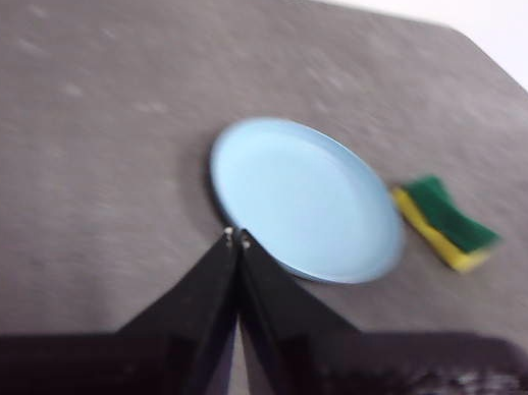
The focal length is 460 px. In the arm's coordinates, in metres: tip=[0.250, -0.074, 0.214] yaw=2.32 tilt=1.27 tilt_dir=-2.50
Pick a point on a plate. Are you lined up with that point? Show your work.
Plate: pixel (306, 200)
Going straight down, the gripper lands: below the image
Error right in the image ≈ 0.143 m
Error up in the image ≈ 0.256 m
Image right, in the arm's axes = (cos(yaw), sin(yaw)) = (cos(2.32), sin(2.32)) = (-0.681, 0.732)
Image up, in the arm's axes = (-sin(yaw), cos(yaw)) = (-0.732, -0.681)
Move = error right × image right + error up × image up = 0.143 × (-0.681, 0.732) + 0.256 × (-0.732, -0.681) = (-0.285, -0.070) m
New position = tip + move = (0.250, -0.074) + (-0.285, -0.070) = (-0.035, -0.144) m
Length of the move = √((-0.285)² + (-0.070)²) = 0.293 m
Lined up (within 0.02 m)? 0.293 ≥ 0.02, so no
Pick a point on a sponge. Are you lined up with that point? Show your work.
Sponge: pixel (443, 223)
Going straight down, the gripper lands: below the image
Error right in the image ≈ 0.296 m
Error up in the image ≈ 0.259 m
Image right, in the arm's axes = (cos(yaw), sin(yaw)) = (cos(2.32), sin(2.32)) = (-0.681, 0.732)
Image up, in the arm's axes = (-sin(yaw), cos(yaw)) = (-0.732, -0.681)
Move = error right × image right + error up × image up = 0.296 × (-0.681, 0.732) + 0.259 × (-0.732, -0.681) = (-0.391, 0.040) m
New position = tip + move = (0.250, -0.074) + (-0.391, 0.040) = (-0.141, -0.034) m
Length of the move = √((-0.391)² + 0.040²) = 0.393 m
Lined up (within 0.02 m)? 0.393 ≥ 0.02, so no
